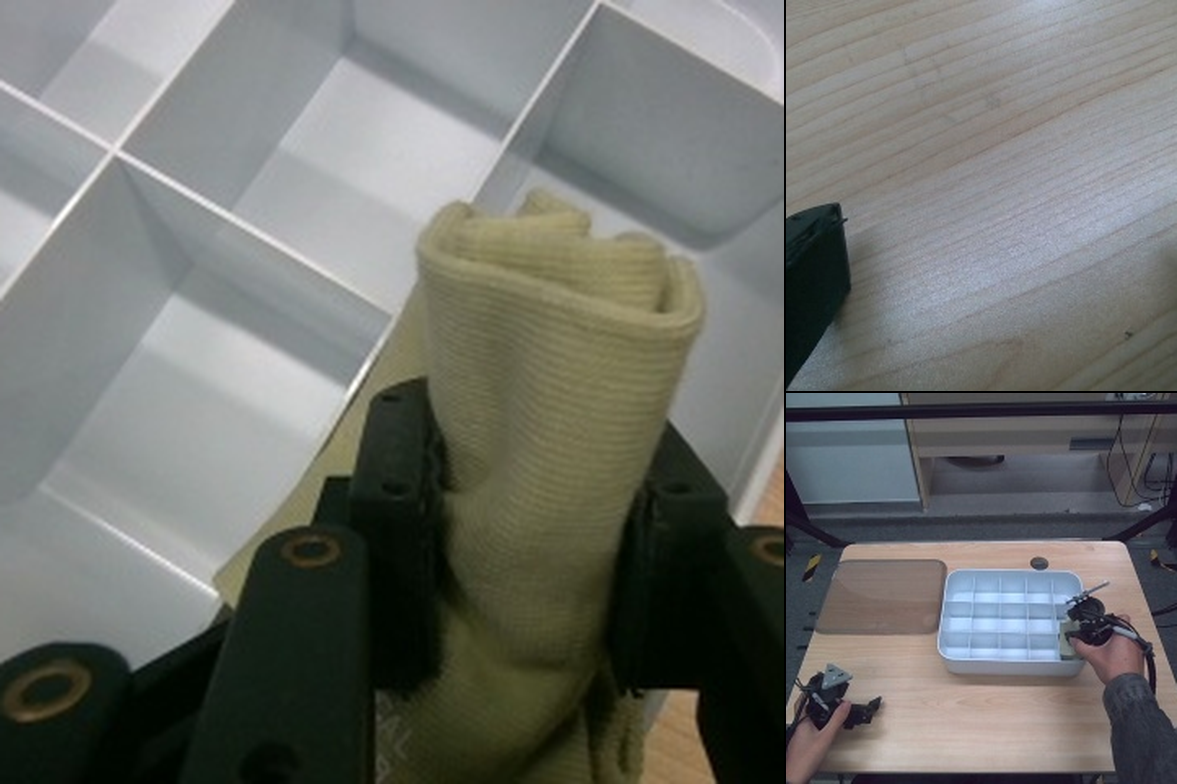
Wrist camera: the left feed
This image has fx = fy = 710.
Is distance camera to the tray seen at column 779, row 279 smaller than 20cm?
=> yes
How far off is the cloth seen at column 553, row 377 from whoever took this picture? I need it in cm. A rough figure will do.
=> 7cm
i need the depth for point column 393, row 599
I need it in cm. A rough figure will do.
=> 8cm
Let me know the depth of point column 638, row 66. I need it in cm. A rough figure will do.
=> 15cm
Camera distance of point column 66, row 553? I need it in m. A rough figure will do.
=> 0.16m
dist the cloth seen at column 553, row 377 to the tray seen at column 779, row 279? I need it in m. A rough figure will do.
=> 0.09m
